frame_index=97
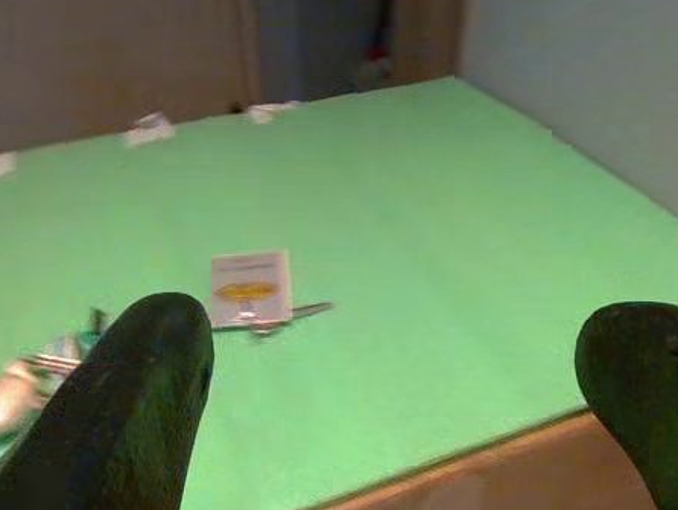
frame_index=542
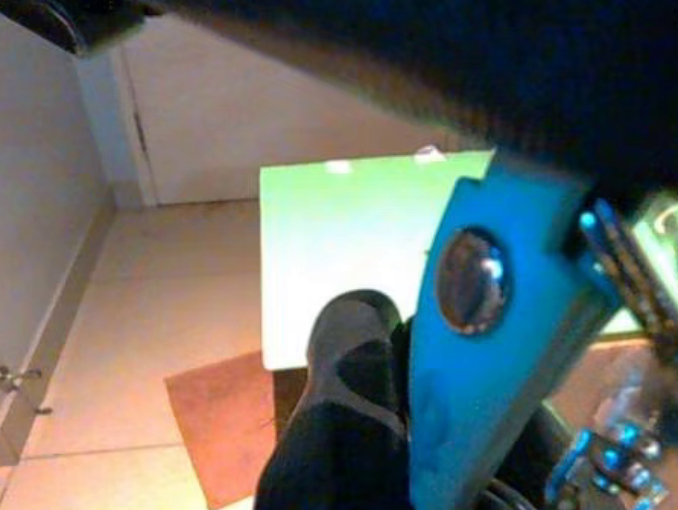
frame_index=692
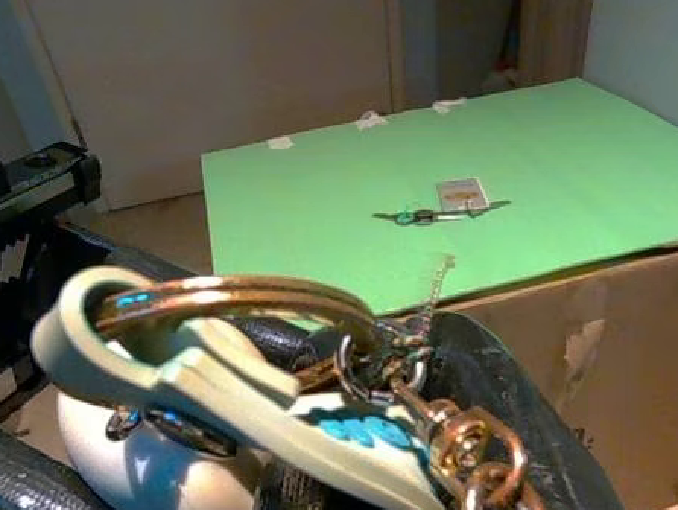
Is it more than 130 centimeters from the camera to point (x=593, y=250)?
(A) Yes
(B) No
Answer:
B
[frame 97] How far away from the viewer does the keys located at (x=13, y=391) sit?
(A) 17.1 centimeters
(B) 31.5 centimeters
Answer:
B
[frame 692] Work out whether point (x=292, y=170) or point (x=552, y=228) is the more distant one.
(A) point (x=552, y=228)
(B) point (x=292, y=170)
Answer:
B
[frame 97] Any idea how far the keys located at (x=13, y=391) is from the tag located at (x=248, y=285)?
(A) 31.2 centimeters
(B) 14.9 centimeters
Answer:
B
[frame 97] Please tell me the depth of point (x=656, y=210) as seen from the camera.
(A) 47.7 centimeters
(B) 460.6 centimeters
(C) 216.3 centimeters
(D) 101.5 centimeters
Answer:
A
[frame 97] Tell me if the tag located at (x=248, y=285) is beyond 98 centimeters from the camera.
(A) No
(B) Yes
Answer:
A
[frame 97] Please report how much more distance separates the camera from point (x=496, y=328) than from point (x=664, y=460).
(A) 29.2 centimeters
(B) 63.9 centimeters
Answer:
A
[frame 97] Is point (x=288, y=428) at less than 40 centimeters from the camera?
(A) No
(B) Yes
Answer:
B
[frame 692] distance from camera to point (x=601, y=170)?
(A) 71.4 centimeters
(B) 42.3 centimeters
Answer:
A
